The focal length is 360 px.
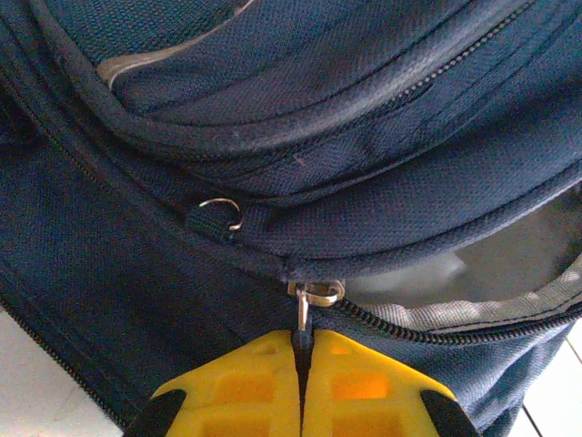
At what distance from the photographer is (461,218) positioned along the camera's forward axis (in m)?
0.082

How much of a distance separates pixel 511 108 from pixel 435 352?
74 millimetres

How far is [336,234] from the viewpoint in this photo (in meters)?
0.082

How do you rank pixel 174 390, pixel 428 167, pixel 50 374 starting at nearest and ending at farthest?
pixel 174 390 → pixel 428 167 → pixel 50 374

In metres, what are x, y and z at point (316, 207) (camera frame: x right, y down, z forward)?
(0.007, -0.003, 0.085)

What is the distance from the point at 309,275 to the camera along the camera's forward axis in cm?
8.3

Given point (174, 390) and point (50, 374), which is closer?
point (174, 390)

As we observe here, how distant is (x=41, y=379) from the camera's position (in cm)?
16.1

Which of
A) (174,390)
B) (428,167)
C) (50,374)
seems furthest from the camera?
(50,374)

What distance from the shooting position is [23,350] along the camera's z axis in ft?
0.532

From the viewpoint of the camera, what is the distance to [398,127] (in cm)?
8.4

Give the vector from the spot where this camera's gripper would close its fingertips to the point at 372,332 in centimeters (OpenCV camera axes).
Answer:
(2.2, -0.3, 0.5)

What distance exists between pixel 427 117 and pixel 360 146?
0.058ft

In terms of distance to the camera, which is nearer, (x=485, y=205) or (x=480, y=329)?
(x=485, y=205)

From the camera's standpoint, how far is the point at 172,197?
9.1cm

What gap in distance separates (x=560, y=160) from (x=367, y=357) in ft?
0.210

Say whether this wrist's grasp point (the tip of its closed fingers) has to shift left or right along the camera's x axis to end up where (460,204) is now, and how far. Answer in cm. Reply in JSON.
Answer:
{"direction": "right", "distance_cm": 3.8}

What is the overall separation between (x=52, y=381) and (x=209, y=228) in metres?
0.136

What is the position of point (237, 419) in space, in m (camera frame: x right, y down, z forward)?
(-0.009, 0.033, 0.059)

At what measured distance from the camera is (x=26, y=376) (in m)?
0.159

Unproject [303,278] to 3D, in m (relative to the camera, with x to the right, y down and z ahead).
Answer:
(0.003, 0.013, 0.083)

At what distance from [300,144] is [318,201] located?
0.047ft

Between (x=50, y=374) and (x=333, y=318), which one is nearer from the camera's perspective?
(x=333, y=318)

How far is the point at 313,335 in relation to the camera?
8.8cm

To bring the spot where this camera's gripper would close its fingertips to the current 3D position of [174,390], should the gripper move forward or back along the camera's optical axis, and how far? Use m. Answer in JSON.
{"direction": "back", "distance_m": 0.030}

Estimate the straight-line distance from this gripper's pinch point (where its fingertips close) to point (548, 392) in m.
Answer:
0.309
